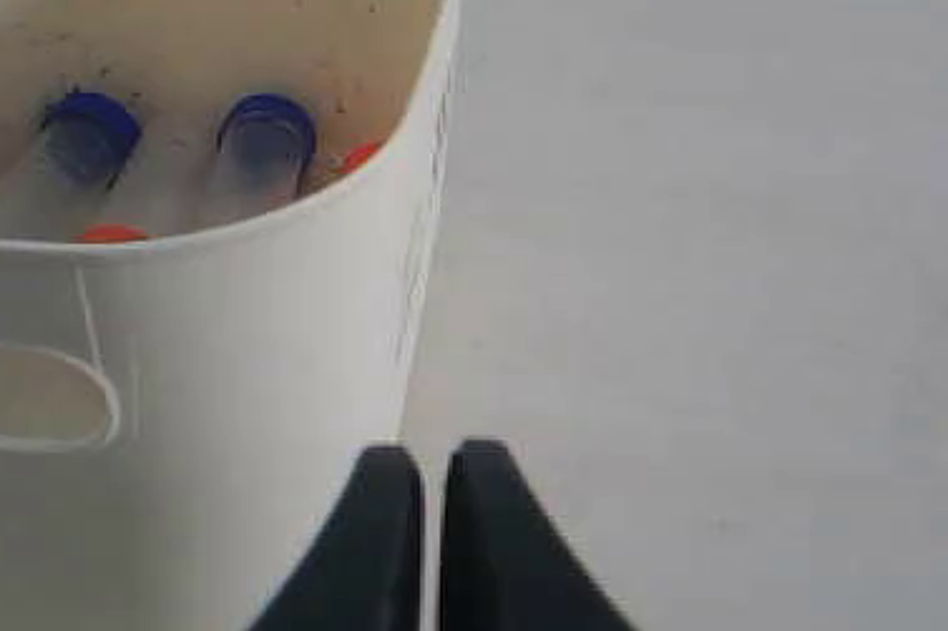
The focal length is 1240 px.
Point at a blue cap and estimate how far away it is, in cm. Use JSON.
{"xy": [99, 109], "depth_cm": 44.9}
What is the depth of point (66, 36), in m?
0.45
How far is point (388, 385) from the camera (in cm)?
30.3
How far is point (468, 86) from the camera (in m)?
0.53
